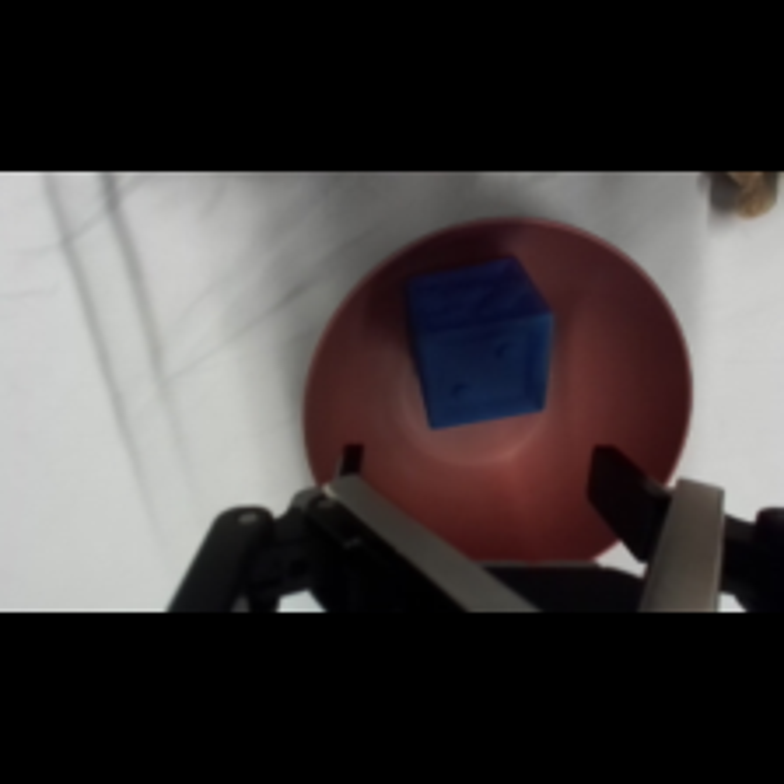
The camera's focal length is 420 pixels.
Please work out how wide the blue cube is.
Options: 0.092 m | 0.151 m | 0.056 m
0.056 m
